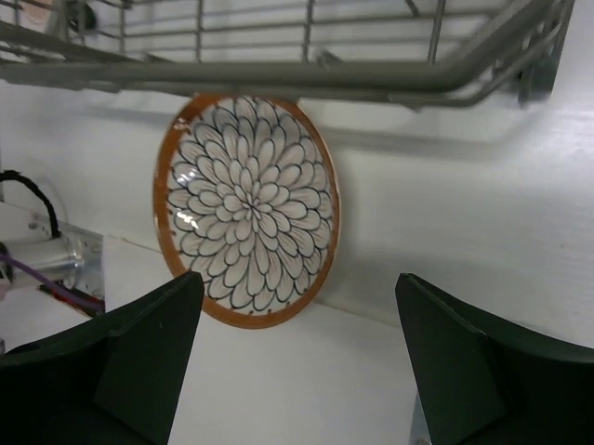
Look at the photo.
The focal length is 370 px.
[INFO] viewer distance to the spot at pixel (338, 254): 291 millimeters
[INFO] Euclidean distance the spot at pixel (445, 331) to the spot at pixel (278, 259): 228 millimeters
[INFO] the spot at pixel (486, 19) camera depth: 211 millimeters
